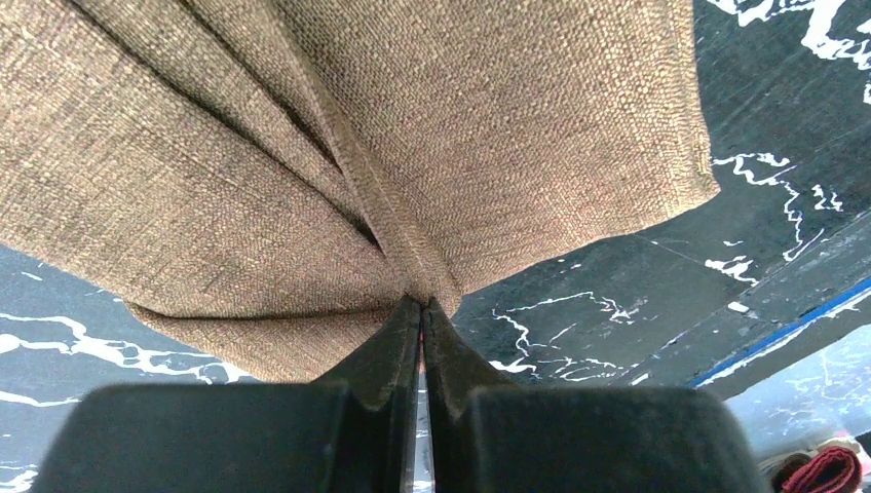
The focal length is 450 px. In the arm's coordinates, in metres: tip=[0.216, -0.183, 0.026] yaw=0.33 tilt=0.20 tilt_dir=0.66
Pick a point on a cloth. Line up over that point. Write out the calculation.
Cloth: pixel (286, 161)
Spot straight below the gripper: (420, 302)
Offset right in the picture ≈ -0.032 m
Offset up in the picture ≈ 0.058 m
Picture right, in the arm's axes = (cos(yaw), sin(yaw)) = (cos(0.33), sin(0.33)) = (0.946, 0.324)
Picture up, in the arm's axes = (-sin(yaw), cos(yaw)) = (-0.324, 0.946)
Move = offset right * picture right + offset up * picture up = -0.032 * (0.946, 0.324) + 0.058 * (-0.324, 0.946) = (-0.049, 0.044) m
Target = tip + move = (0.216, -0.183) + (-0.049, 0.044) = (0.167, -0.139) m
Length of the move = sqrt((-0.049)^2 + 0.044^2) = 0.066 m
Already lined up (within 0.02 m)? 0.066 >= 0.02, so no
